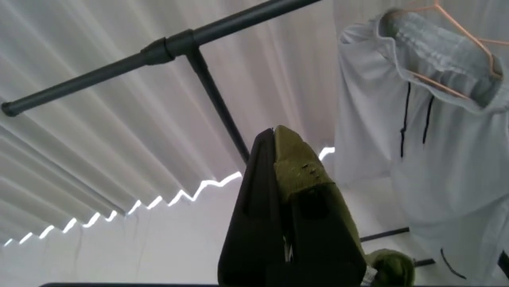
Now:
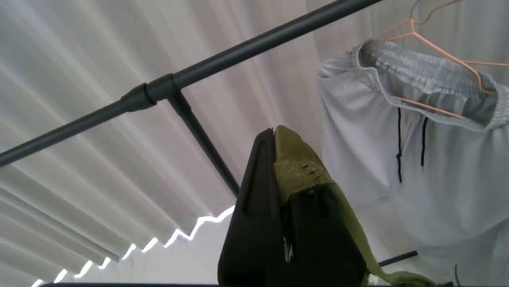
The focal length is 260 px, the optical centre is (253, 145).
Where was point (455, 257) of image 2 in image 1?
[442, 234]
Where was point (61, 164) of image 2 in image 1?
[71, 117]
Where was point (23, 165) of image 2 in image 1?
[34, 113]
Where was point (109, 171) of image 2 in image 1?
[117, 127]
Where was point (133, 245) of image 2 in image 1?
[138, 201]
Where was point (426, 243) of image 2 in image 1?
[417, 221]
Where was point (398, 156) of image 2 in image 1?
[402, 131]
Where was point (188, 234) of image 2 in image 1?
[191, 196]
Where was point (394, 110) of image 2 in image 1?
[405, 84]
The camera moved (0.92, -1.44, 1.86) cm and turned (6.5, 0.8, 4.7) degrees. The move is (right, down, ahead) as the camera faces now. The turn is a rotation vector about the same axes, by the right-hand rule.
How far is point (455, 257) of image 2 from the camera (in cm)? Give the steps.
In image 1: (442, 234)
Lens distortion: small
Corrected for the turn = (442, 234) rotated by (-6.5, -0.8, -4.7) degrees = (453, 251)
Shift in y = 251 - 257 = -6 px, too small to triangulate
Depth ≈ 77.0 cm
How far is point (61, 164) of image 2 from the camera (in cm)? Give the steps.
In image 1: (71, 117)
Lens distortion: small
Corrected for the turn = (71, 117) rotated by (-6.5, -0.8, -4.7) degrees = (66, 162)
Shift in x = 66 - 61 = 5 px, too small to triangulate
Depth ≈ 115.4 cm
